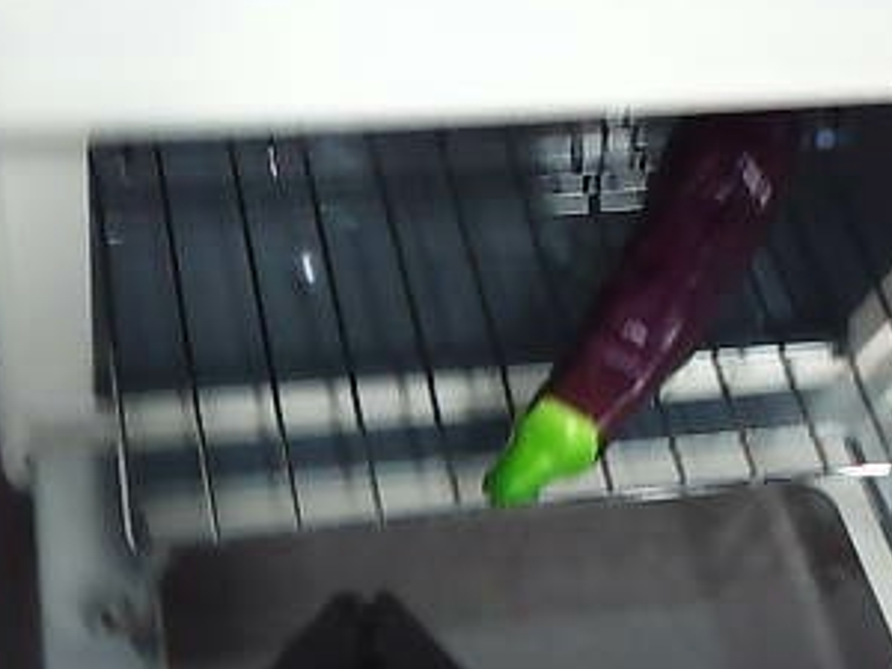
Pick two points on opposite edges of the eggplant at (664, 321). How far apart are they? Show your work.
Real span ≈ 3.1 cm
Endpoints: (605, 289), (699, 340)
Apparent span = √((699 - 605)² + (340 - 289)²) = 107 px
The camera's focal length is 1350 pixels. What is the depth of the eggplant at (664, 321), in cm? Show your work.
Distance from the camera = focal length · real span / apparent span = 1350 · 3.1 / 107 = 39.1 cm
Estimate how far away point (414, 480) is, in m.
0.435
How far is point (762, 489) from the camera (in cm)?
49.7
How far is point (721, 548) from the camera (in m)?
0.483
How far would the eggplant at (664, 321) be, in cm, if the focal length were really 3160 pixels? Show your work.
Distance from the camera = focal length · real span / apparent span = 3160 · 3.1 / 107 = 91.6 cm
